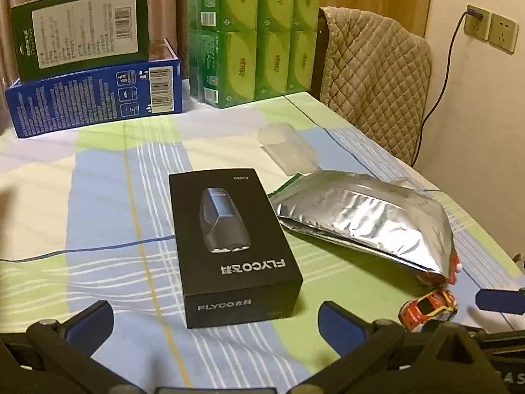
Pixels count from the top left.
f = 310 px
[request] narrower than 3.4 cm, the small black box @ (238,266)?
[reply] No.
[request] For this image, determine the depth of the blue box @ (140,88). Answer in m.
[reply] 0.429
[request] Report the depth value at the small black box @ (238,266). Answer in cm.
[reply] 20.1
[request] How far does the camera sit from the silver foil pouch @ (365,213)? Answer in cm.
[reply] 24.3
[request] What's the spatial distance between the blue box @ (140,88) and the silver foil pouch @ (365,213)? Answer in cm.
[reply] 36.3
